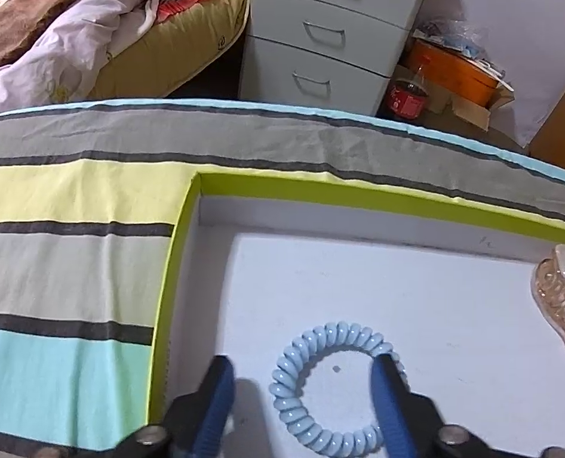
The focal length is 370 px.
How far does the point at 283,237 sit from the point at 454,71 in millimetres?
1050

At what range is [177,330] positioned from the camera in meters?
0.126

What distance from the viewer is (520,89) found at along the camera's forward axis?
107.5cm

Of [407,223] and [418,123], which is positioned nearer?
[407,223]

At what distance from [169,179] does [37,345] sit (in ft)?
0.350

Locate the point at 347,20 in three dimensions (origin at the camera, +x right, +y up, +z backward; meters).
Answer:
(0.144, 0.496, -0.757)

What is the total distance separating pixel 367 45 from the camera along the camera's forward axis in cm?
78.8

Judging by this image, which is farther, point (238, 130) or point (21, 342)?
point (238, 130)

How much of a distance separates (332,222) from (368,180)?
57 millimetres

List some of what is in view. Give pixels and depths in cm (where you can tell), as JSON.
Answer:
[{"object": "white drawer cabinet", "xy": [331, 31], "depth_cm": 79.0}, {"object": "striped cloth", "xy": [25, 278], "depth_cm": 14.0}, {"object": "light blue spiral hair tie", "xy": [302, 416]}]

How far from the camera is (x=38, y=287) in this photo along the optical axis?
0.138 m

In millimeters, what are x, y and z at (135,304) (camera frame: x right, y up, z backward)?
(-62, -30, -143)

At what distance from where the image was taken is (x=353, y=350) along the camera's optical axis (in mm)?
143

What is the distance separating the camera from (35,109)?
21.7 cm

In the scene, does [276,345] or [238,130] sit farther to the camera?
[238,130]

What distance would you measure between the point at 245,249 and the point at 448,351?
106 mm

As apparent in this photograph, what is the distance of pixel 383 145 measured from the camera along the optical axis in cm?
24.1

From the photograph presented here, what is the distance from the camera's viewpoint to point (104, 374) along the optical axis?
12.2cm
